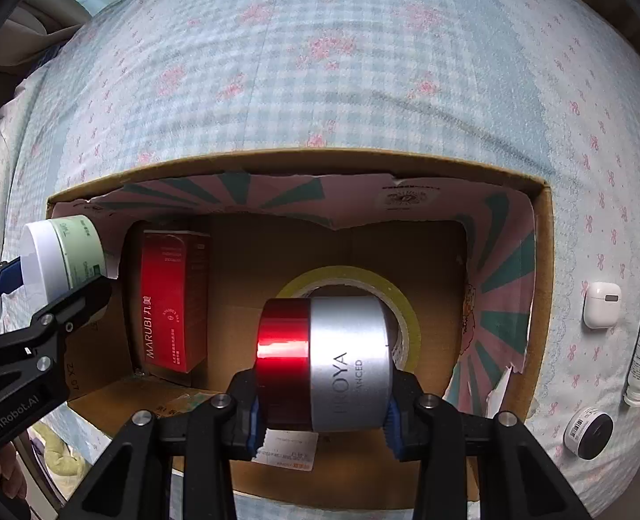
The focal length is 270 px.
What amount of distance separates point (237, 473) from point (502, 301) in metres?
0.17

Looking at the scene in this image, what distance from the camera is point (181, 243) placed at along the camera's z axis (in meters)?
0.17

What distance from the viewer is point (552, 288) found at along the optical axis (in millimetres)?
79

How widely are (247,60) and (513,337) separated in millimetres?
288

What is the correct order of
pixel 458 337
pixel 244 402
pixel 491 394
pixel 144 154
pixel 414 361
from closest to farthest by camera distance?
1. pixel 244 402
2. pixel 491 394
3. pixel 414 361
4. pixel 458 337
5. pixel 144 154

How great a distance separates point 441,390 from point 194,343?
0.625 feet

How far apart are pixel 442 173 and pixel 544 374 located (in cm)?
21.5

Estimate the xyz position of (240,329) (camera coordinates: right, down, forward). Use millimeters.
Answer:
(-61, 53, 198)

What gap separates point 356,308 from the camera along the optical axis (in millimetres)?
90

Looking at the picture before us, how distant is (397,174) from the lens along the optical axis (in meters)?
0.10

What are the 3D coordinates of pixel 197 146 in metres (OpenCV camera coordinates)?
(-0.106, -0.100, 0.204)

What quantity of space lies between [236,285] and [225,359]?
6.3 cm

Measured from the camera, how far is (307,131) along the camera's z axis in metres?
0.19

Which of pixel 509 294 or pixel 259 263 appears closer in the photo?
pixel 509 294

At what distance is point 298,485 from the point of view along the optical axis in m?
0.11

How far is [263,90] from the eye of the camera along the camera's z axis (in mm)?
194

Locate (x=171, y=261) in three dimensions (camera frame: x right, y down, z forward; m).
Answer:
(-0.103, 0.000, 0.168)

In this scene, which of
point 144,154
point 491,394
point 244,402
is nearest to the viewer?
point 244,402

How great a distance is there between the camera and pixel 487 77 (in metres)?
0.16

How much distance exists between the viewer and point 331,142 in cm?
18.7

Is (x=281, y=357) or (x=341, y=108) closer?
(x=281, y=357)

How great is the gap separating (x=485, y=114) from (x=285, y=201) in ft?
0.58

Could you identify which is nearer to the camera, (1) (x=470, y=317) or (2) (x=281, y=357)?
(2) (x=281, y=357)
